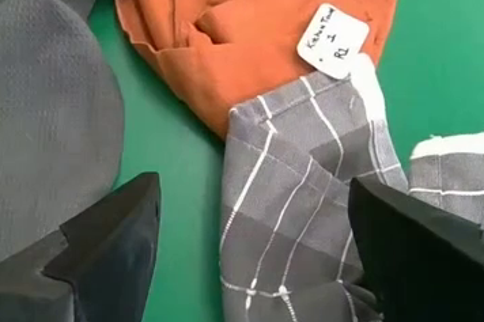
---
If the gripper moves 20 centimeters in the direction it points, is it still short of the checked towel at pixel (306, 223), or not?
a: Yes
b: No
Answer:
b: No
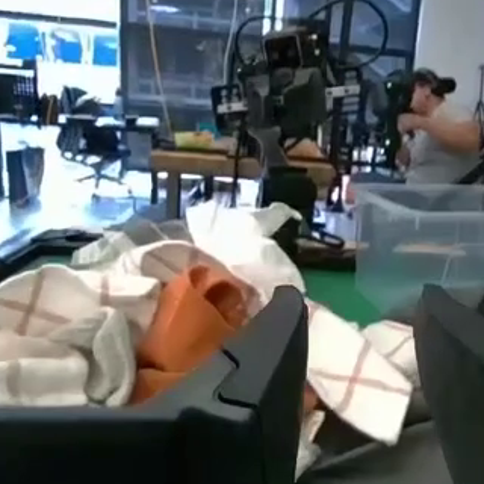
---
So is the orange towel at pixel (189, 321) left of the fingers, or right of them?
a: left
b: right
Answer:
a: left
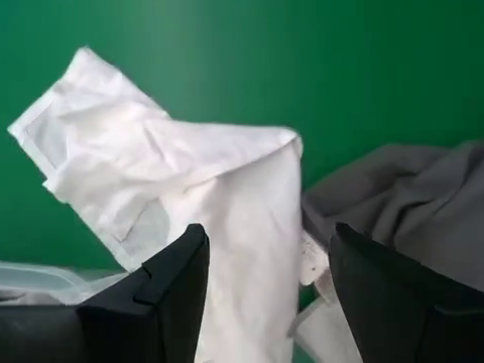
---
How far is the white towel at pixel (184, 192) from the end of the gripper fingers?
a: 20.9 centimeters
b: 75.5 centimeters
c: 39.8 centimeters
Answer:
a: 20.9 centimeters
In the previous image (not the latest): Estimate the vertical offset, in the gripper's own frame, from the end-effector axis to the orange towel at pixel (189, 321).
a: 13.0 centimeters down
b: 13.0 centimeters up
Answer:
a: 13.0 centimeters down
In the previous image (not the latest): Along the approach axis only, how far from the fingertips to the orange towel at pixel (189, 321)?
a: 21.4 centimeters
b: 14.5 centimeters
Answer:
a: 21.4 centimeters
